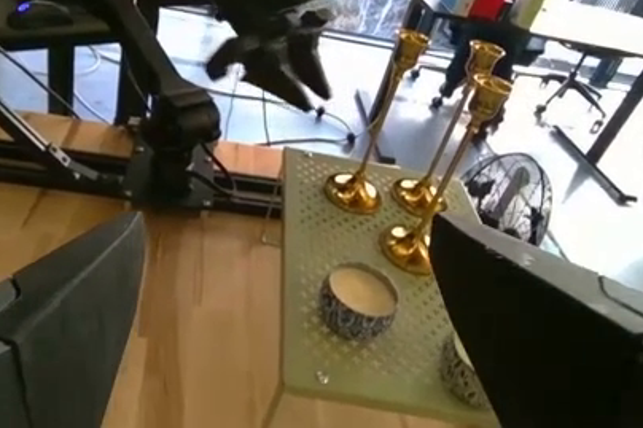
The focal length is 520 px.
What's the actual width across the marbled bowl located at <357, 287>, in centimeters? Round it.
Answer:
6 cm
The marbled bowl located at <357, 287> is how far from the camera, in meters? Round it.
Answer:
0.42 m
